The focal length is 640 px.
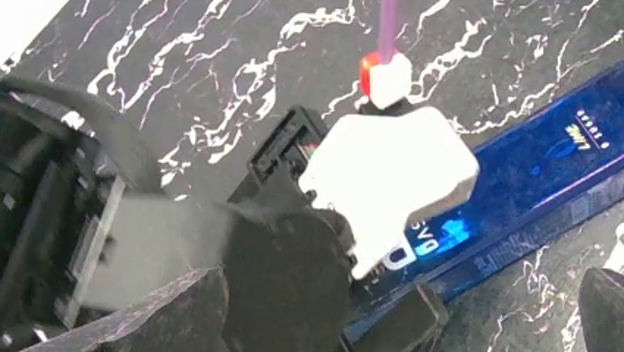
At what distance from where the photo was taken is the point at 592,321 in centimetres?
13.1

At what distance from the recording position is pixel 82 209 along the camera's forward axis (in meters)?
0.223

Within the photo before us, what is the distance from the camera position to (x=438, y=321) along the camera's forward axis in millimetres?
286

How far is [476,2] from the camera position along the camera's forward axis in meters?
0.489

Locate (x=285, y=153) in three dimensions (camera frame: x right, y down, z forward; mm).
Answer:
(-12, -11, 333)

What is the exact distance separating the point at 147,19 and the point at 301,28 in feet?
0.541

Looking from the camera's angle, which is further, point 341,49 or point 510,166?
point 341,49

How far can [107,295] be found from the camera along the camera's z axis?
196 mm

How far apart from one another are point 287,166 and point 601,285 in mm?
211

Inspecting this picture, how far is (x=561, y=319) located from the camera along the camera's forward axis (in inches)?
14.79

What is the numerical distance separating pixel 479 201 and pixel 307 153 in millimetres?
108

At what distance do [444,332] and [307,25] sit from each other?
0.283 meters

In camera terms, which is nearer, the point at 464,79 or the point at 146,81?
the point at 464,79

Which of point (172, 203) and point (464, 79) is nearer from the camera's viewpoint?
point (172, 203)

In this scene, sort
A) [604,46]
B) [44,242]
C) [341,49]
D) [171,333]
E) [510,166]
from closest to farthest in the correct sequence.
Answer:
[171,333] < [44,242] < [510,166] < [604,46] < [341,49]

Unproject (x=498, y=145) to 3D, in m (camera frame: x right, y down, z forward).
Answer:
(0.111, -0.018, 0.367)

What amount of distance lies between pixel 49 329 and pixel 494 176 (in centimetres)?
24.4

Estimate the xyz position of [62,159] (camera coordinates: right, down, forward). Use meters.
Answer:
(-0.081, -0.005, 0.224)

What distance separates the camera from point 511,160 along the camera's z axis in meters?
0.361

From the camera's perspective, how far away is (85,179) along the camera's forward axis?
0.748ft

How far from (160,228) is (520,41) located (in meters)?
0.352

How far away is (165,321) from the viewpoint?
0.387 ft

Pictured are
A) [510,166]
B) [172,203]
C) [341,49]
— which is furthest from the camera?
[341,49]
